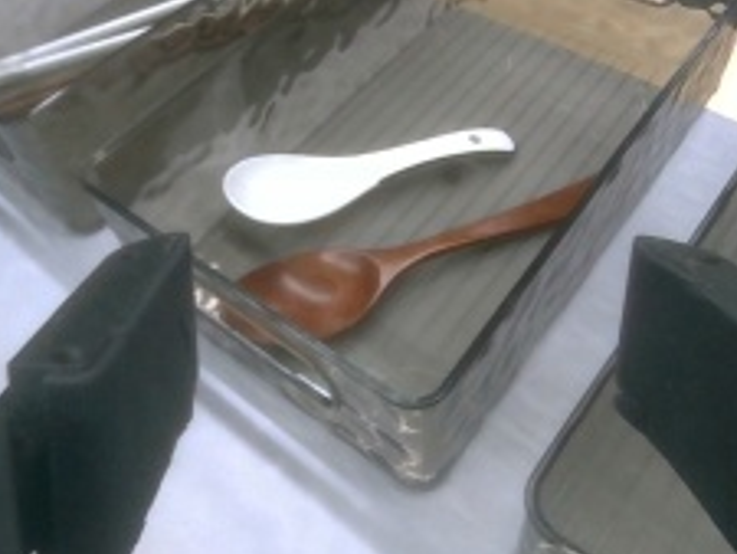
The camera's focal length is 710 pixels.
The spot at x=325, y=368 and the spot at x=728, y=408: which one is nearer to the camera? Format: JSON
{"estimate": "spot at x=728, y=408"}
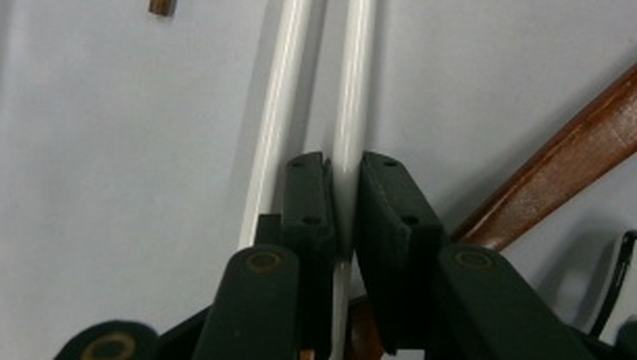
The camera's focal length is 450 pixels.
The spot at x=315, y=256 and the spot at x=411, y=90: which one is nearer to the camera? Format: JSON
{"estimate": "spot at x=315, y=256"}
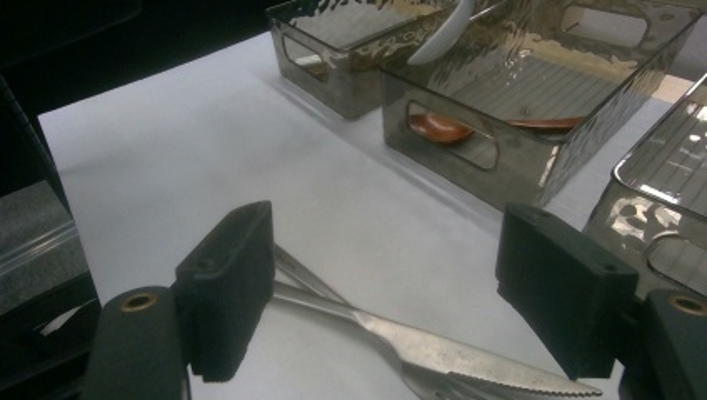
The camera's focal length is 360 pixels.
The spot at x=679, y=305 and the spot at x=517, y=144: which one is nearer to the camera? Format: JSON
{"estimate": "spot at x=679, y=305"}
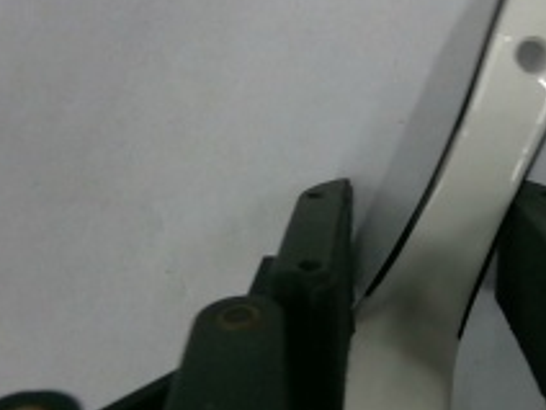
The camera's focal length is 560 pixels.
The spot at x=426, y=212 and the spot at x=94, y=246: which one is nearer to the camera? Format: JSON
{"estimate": "spot at x=426, y=212"}
